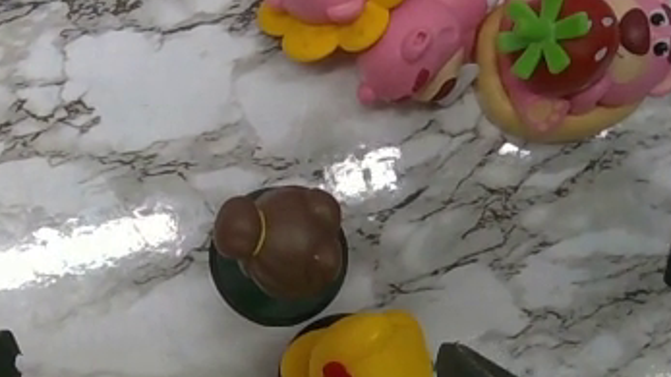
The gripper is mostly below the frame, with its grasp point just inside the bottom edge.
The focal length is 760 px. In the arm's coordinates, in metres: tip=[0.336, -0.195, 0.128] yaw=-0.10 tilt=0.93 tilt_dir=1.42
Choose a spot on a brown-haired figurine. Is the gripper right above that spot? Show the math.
Brown-haired figurine: pixel (279, 240)
Spot straight below the gripper: (212, 339)
Error right in the picture ≈ 0.017 m
Error up in the picture ≈ 0.029 m
Picture right, in the arm's axes = (cos(yaw), sin(yaw)) = (cos(-0.10), sin(-0.10)) = (0.995, -0.100)
Picture up, in the arm's axes = (-sin(yaw), cos(yaw)) = (0.100, 0.995)
Move = error right · picture right + error up · picture up = 0.017 · (0.995, -0.100) + 0.029 · (0.100, 0.995) = (0.020, 0.027) m
New position = tip + move = (0.336, -0.195) + (0.020, 0.027) = (0.356, -0.168) m
Length of the move = √(0.020² + 0.027²) = 0.034 m
Lined up (within 0.02 m)? 0.034 ≥ 0.02, so no
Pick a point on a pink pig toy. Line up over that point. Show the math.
Pink pig toy: pixel (426, 47)
Spot straight below the gripper: (212, 339)
Error right in the picture ≈ 0.064 m
Error up in the picture ≈ 0.088 m
Picture right, in the arm's axes = (cos(yaw), sin(yaw)) = (cos(-0.10), sin(-0.10)) = (0.995, -0.100)
Picture up, in the arm's axes = (-sin(yaw), cos(yaw)) = (0.100, 0.995)
Move = error right · picture right + error up · picture up = 0.064 · (0.995, -0.100) + 0.088 · (0.100, 0.995) = (0.072, 0.081) m
New position = tip + move = (0.336, -0.195) + (0.072, 0.081) = (0.408, -0.114) m
Length of the move = √(0.072² + 0.081²) = 0.108 m
Lined up to begin with (within 0.02 m)? 0.108 ≥ 0.02, so no
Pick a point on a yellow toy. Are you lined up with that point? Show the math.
Yellow toy: pixel (356, 376)
Spot straight below the gripper: (212, 339)
Error right in the picture ≈ 0.038 m
Error up in the picture ≈ -0.007 m
Picture right, in the arm's axes = (cos(yaw), sin(yaw)) = (cos(-0.10), sin(-0.10)) = (0.995, -0.100)
Picture up, in the arm's axes = (-sin(yaw), cos(yaw)) = (0.100, 0.995)
Move = error right · picture right + error up · picture up = 0.038 · (0.995, -0.100) + (-0.007) · (0.100, 0.995) = (0.037, -0.011) m
New position = tip + move = (0.336, -0.195) + (0.037, -0.011) = (0.373, -0.206) m
Length of the move = √(0.037² + (-0.011)²) = 0.039 m
Lined up (within 0.02 m)? 0.039 ≥ 0.02, so no
